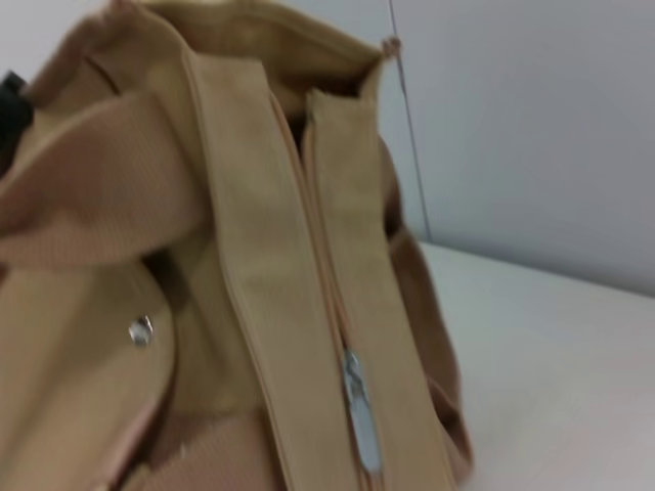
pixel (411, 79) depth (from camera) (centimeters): 67.0
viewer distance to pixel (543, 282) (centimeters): 64.2
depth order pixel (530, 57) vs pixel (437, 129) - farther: pixel (437, 129)
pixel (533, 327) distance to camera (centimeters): 57.1
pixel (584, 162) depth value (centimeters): 55.7
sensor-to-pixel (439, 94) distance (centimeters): 65.1
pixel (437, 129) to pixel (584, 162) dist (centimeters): 17.1
